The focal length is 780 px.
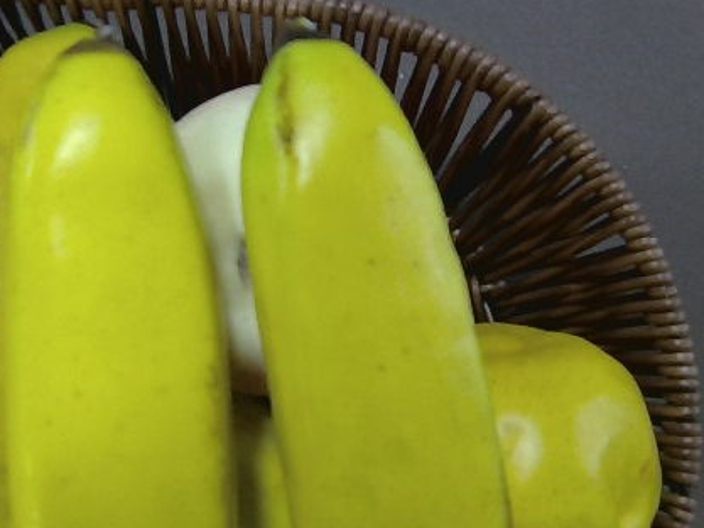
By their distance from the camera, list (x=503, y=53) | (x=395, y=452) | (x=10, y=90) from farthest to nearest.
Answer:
1. (x=503, y=53)
2. (x=10, y=90)
3. (x=395, y=452)

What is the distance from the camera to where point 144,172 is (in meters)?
0.141

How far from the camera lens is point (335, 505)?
124 millimetres

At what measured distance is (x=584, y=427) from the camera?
0.166 m

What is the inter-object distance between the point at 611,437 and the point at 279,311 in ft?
0.277

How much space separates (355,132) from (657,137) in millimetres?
145

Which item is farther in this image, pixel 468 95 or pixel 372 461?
pixel 468 95

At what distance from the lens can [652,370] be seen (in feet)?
0.654

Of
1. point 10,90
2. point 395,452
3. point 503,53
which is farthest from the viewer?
point 503,53

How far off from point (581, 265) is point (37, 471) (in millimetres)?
143

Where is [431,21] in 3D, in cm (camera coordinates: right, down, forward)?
(2.5, -7.5, 24.4)

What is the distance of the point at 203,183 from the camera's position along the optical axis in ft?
0.558

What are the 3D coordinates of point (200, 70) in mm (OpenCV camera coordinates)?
(-43, -56, 224)

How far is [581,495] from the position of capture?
161 millimetres

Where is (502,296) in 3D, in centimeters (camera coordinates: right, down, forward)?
(4.4, 0.9, 23.0)

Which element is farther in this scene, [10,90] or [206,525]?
[10,90]

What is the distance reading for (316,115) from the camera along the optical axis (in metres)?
0.124

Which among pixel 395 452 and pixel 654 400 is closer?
pixel 395 452

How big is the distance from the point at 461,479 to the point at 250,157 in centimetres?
6.2

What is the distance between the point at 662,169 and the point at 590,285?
52mm

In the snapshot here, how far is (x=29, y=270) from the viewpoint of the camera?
0.136m

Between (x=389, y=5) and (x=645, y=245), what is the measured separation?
110 mm

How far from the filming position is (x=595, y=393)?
172 mm
